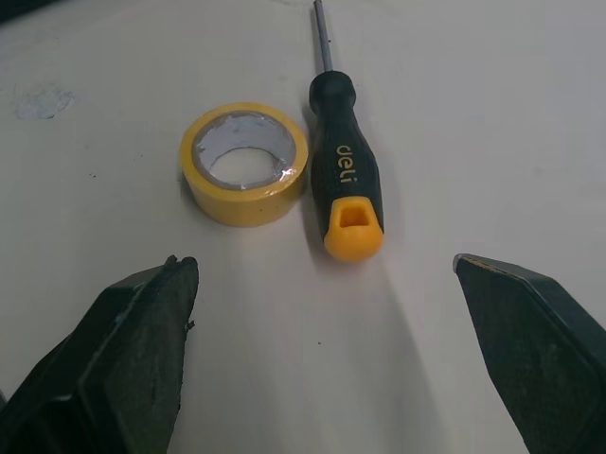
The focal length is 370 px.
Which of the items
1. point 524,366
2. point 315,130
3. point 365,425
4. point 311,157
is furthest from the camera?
point 315,130

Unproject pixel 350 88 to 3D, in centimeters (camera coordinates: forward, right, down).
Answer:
(15.8, 1.9, -5.8)

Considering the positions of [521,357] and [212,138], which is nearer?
[521,357]

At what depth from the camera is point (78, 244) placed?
133 mm

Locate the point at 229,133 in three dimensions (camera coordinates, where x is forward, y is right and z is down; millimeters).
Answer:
(151, -31, -37)

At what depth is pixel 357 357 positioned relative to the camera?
120 millimetres

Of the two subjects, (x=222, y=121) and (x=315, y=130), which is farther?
(x=315, y=130)

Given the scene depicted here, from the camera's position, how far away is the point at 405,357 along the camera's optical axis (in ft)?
0.40

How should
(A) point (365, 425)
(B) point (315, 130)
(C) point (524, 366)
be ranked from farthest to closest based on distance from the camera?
1. (B) point (315, 130)
2. (A) point (365, 425)
3. (C) point (524, 366)

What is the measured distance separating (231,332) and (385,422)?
2.18 inches

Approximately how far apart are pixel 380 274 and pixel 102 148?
123 millimetres

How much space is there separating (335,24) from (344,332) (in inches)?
6.40

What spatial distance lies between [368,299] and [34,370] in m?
0.10

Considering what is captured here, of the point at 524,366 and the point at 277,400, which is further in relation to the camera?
the point at 277,400

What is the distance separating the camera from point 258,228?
0.468 ft

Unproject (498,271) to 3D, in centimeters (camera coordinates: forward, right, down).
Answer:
(8.0, 4.2, 1.0)

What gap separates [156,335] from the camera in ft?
0.23

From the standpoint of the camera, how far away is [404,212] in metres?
0.15

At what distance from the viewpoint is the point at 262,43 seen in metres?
0.19

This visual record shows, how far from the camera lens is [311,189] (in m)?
0.15

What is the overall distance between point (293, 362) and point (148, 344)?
62 millimetres

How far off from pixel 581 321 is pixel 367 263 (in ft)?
0.26

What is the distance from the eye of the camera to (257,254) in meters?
0.14
